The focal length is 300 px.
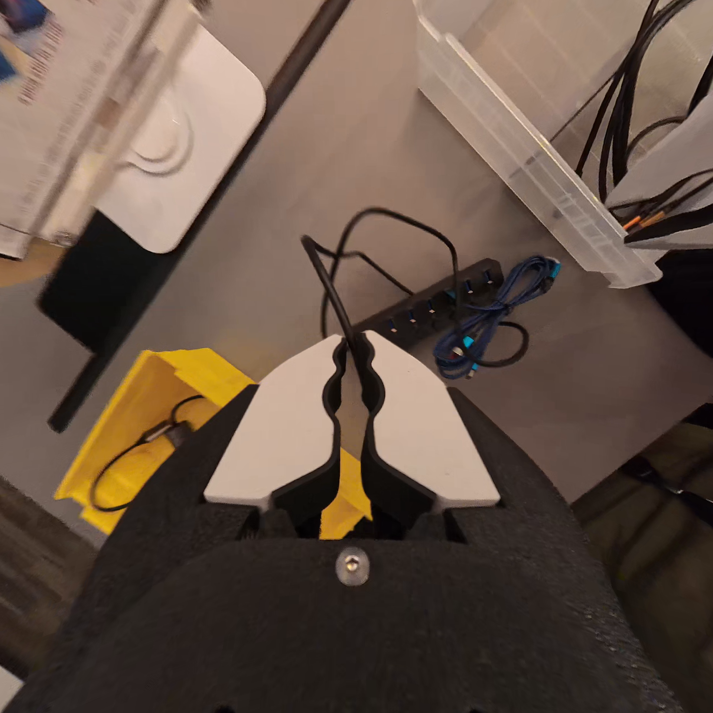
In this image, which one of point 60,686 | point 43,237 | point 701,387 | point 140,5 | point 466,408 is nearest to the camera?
point 60,686

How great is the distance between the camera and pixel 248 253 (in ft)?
1.169

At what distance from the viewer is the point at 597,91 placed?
0.965ft

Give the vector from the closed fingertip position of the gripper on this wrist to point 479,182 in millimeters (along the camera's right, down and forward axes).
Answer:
(133, -178, 177)

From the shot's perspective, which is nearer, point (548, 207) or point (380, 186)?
point (548, 207)

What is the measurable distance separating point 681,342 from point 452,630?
0.460 meters

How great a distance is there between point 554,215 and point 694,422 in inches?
17.99

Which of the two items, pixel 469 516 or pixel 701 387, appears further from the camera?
pixel 701 387

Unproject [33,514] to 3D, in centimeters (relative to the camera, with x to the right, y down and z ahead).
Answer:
(-152.8, 74.7, 141.4)

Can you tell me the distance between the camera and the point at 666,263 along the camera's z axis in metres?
0.302

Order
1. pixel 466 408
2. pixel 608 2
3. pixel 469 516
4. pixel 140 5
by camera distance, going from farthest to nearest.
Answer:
pixel 608 2 → pixel 140 5 → pixel 466 408 → pixel 469 516

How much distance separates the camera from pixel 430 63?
0.838ft

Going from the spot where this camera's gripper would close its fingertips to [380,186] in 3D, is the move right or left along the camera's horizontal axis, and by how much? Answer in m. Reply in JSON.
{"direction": "right", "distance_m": 0.028}

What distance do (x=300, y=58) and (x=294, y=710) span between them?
1.475 feet

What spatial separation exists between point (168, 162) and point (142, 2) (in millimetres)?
173

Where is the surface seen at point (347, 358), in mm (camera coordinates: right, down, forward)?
(-11, 3, 372)

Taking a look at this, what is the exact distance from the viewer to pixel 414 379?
0.323ft

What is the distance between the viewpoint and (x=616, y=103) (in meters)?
0.224

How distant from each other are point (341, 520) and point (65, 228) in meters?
0.391

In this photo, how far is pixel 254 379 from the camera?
0.389 metres

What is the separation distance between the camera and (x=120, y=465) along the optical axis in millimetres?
383

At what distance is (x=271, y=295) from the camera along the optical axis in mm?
364

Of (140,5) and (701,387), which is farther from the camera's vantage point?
(701,387)

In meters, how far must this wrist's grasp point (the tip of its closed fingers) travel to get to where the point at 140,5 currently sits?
0.246

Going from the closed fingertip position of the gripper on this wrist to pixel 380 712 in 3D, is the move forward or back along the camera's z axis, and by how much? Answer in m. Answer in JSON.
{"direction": "back", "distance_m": 0.108}

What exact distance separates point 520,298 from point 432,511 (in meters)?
0.298

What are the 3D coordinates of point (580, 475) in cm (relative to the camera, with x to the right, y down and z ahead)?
(28.4, 15.1, 37.9)
